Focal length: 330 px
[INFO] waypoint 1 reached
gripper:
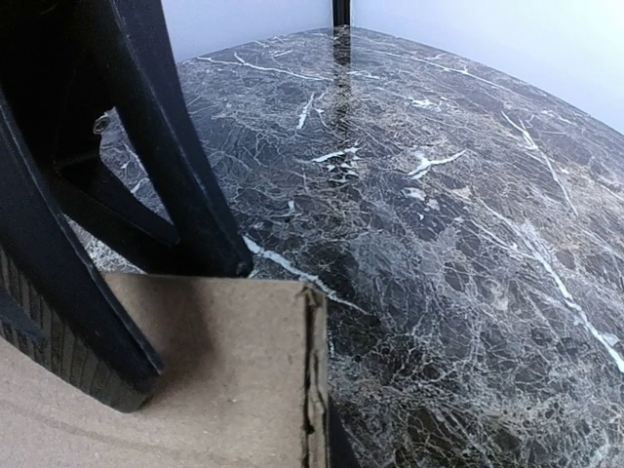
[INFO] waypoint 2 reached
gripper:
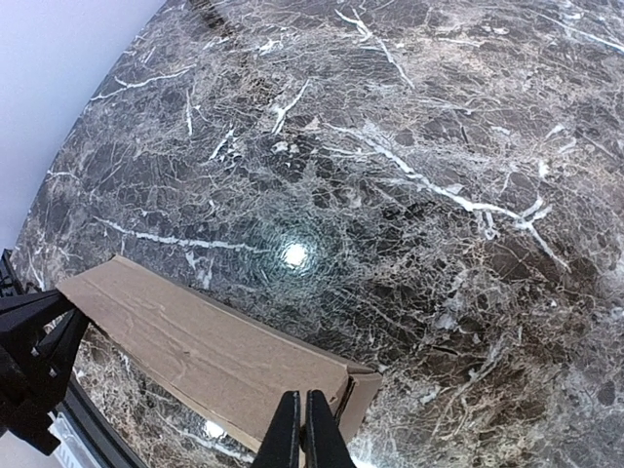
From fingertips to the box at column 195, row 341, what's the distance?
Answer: 0.074 metres
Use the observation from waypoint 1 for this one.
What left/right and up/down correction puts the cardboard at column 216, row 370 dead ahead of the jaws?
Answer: left: 0.014 metres and up: 0.048 metres
